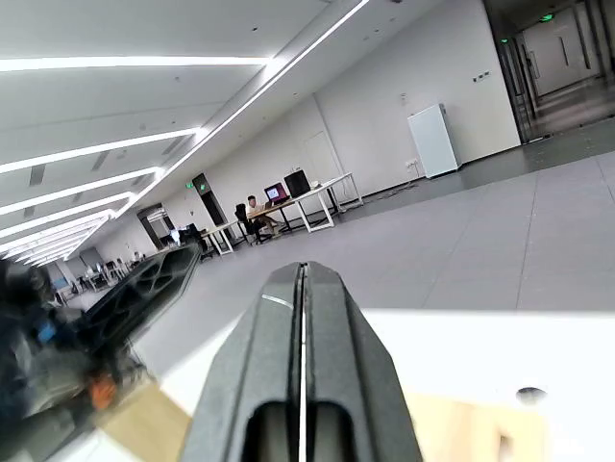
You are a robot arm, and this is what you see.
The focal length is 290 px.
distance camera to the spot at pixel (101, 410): 17 cm
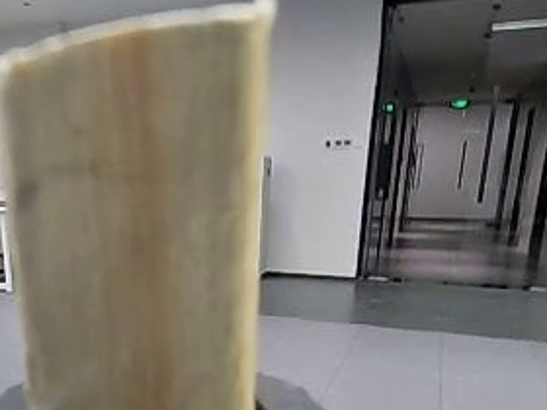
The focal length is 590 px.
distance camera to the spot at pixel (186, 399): 6 cm
